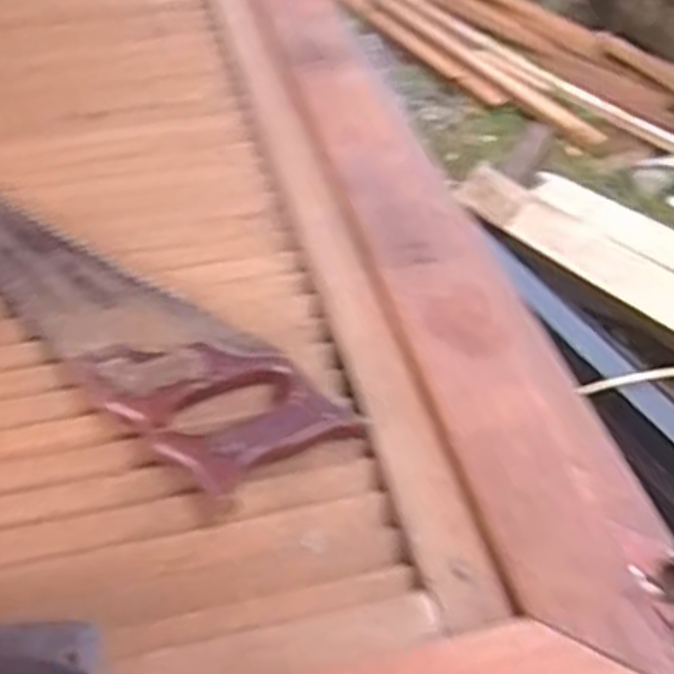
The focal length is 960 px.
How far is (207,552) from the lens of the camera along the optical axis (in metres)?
0.547

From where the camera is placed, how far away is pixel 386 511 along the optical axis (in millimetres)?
569

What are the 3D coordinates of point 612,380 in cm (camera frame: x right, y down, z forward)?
(62.2, 9.8, 217.5)

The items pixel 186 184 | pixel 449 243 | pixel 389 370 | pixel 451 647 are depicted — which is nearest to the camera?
pixel 451 647

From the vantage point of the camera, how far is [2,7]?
3.295ft

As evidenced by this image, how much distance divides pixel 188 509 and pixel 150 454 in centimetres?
4.8

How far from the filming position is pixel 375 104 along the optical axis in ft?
2.686

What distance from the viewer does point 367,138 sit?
0.789 metres

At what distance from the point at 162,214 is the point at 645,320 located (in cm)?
208.4

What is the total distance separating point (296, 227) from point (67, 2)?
46.5 centimetres

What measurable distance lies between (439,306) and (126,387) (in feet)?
0.712

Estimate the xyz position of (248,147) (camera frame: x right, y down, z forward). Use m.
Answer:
(-0.077, -0.166, 0.833)

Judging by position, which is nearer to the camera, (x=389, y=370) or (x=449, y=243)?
(x=389, y=370)

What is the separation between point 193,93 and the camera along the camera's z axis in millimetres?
892

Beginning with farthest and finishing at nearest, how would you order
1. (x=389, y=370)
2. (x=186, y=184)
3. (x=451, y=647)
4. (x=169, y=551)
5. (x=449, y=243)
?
(x=186, y=184) > (x=449, y=243) > (x=389, y=370) > (x=169, y=551) > (x=451, y=647)

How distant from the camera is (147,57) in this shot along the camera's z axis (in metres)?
0.935

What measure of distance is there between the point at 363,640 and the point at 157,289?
310mm

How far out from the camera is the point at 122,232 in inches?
29.68

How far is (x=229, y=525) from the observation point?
559 millimetres

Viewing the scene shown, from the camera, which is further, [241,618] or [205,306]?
[205,306]

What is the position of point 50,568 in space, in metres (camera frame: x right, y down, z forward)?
(-0.161, 0.130, 0.541)

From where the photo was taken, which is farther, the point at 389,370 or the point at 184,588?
the point at 389,370

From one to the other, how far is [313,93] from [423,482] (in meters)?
0.421
